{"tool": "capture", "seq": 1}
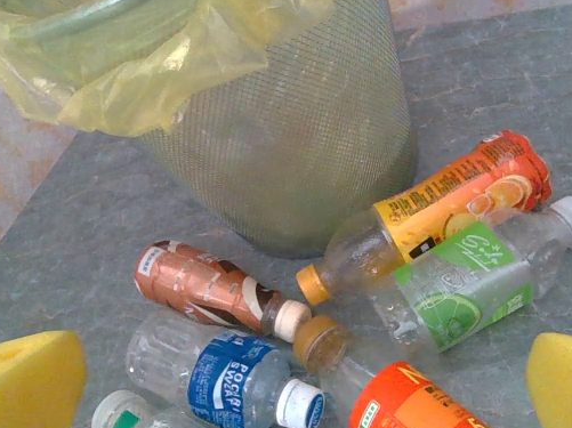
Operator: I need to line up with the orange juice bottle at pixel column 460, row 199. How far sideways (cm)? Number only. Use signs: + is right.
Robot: 11.3
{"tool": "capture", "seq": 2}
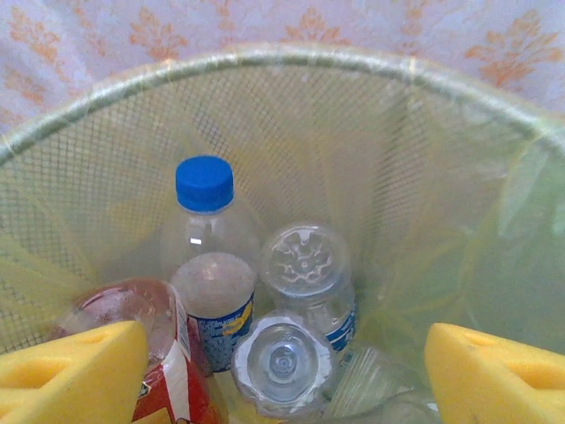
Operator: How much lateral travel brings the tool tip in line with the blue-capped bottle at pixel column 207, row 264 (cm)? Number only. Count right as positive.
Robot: -4.6
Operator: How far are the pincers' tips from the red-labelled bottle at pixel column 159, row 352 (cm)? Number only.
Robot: 10.1
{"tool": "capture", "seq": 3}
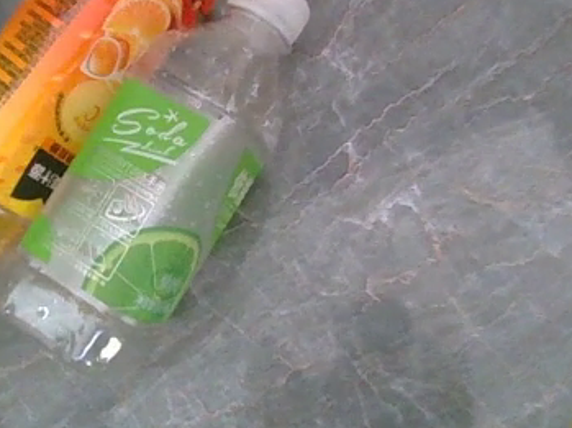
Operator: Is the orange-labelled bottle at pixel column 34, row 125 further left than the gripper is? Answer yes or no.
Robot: yes
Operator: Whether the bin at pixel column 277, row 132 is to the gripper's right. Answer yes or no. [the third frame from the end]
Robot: no
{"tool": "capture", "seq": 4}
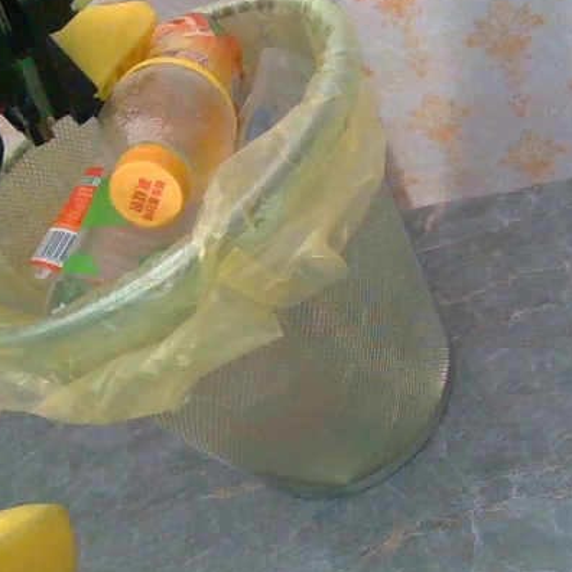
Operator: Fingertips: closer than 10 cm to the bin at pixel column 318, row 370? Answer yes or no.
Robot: no
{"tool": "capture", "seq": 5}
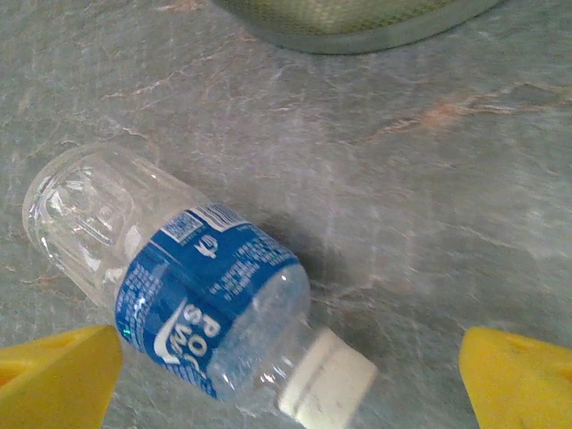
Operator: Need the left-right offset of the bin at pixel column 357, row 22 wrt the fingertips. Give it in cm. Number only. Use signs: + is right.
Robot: 2.7
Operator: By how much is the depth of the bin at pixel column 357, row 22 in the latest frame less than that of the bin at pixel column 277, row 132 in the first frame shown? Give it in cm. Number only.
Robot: 15.7
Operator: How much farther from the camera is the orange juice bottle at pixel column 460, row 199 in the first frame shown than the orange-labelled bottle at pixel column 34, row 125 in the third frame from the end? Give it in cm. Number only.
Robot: 8.5
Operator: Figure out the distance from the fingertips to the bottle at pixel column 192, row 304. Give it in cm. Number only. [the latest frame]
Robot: 3.6
